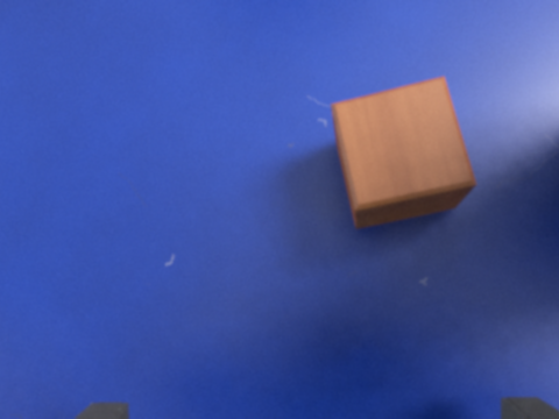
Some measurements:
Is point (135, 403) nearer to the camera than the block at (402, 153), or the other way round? block at (402, 153)
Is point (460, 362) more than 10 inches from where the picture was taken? No.
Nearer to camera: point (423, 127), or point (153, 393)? point (423, 127)
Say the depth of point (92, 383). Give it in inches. 5.6
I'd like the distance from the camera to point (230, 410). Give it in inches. 5.3
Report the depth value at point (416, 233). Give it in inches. 5.3
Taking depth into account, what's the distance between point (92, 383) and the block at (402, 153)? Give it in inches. 4.3
